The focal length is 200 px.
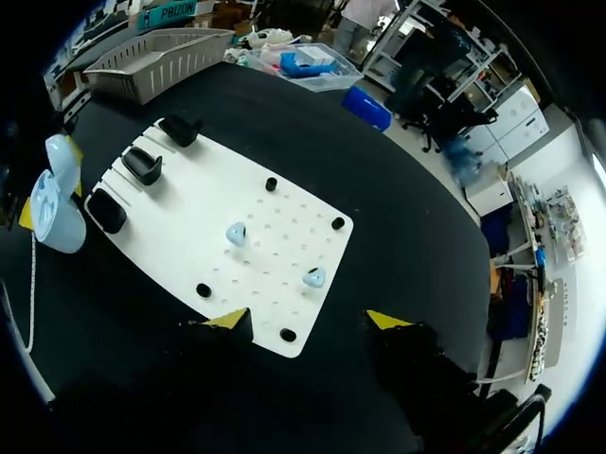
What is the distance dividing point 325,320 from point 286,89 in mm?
373

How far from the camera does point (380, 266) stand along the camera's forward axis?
0.227m

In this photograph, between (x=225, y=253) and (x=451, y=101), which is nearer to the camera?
(x=225, y=253)

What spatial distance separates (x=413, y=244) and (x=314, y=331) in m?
0.186

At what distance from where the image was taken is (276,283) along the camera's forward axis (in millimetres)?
175

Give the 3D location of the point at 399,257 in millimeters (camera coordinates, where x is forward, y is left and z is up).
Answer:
(242, -121, -27)

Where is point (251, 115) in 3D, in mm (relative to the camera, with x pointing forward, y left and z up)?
(241, 80, 176)

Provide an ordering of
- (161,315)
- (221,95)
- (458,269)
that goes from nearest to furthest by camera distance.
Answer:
(161,315), (221,95), (458,269)

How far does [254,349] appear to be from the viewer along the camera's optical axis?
0.155 meters

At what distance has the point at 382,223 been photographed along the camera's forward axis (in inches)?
9.84

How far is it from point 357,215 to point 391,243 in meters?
0.060

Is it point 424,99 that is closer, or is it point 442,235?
point 442,235

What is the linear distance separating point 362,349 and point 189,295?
7.13 inches

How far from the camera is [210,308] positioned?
0.149 metres

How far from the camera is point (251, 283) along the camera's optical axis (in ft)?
0.551

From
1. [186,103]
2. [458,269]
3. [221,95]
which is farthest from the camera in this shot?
[458,269]

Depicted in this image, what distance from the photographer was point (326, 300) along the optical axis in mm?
192

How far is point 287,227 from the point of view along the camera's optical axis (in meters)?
0.196

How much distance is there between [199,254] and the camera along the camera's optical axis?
0.524 ft

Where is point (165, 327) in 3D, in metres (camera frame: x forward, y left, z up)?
(0.133, 0.128, -0.081)

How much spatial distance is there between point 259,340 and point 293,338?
0.029 m

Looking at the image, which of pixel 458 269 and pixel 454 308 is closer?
pixel 454 308

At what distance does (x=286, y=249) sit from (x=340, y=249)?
0.058m
